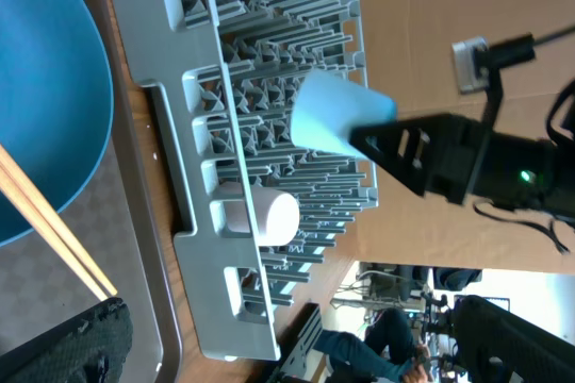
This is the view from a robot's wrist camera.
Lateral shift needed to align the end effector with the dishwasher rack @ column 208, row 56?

Left 68 millimetres.

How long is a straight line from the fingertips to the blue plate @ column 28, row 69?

256 millimetres.

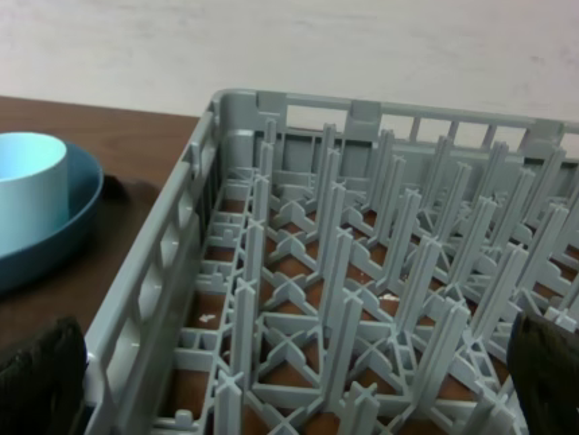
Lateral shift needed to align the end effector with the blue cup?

Left 215 millimetres.

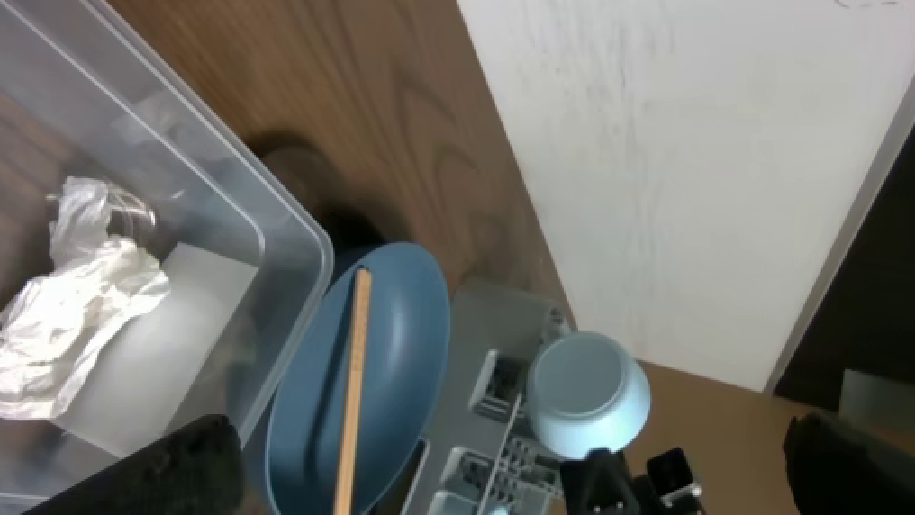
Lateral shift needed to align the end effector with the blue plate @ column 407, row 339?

Left 85 millimetres.

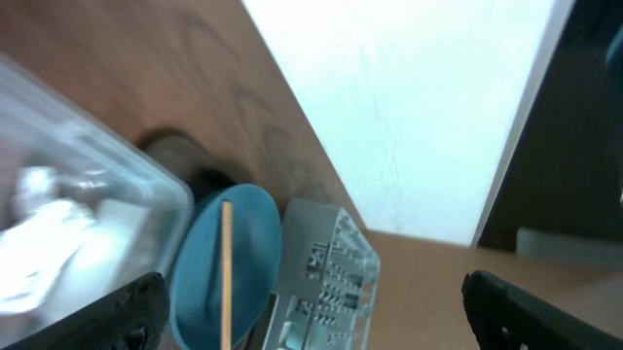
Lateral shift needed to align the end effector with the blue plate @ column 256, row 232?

Left 83 millimetres.

